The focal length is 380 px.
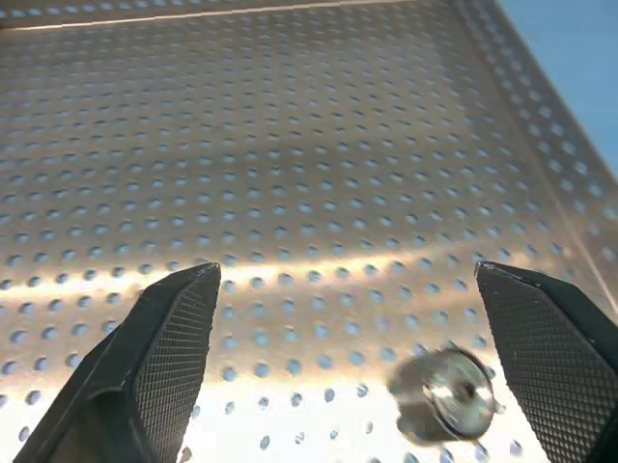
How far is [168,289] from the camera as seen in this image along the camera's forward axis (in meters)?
0.08

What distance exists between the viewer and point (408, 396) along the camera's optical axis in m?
0.19

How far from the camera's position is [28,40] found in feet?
1.15

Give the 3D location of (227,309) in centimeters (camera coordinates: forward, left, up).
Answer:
(21.4, 4.3, -4.4)

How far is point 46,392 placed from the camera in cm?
19.2

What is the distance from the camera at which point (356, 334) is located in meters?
0.20

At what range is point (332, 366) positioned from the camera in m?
0.20

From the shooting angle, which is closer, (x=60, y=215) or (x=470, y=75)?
(x=60, y=215)

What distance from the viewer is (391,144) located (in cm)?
28.1

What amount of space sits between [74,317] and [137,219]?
0.07 metres

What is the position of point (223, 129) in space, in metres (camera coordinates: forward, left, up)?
(0.293, 0.061, 0.078)

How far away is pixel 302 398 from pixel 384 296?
7.1 cm

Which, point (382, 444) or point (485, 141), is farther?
point (485, 141)

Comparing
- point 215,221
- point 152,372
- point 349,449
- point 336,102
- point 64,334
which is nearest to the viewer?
point 152,372

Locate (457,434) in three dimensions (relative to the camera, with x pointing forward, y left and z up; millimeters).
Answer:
(157, -64, -84)

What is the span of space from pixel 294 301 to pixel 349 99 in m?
0.18

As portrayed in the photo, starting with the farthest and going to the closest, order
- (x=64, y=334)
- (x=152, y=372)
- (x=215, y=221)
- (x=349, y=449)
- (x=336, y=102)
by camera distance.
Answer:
1. (x=336, y=102)
2. (x=215, y=221)
3. (x=64, y=334)
4. (x=349, y=449)
5. (x=152, y=372)

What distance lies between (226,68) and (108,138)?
115 millimetres

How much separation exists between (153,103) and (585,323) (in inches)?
12.66

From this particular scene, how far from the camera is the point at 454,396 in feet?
0.54

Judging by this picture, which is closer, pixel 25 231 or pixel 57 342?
pixel 57 342

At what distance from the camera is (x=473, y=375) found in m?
0.17

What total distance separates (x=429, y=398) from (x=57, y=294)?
20.9 cm
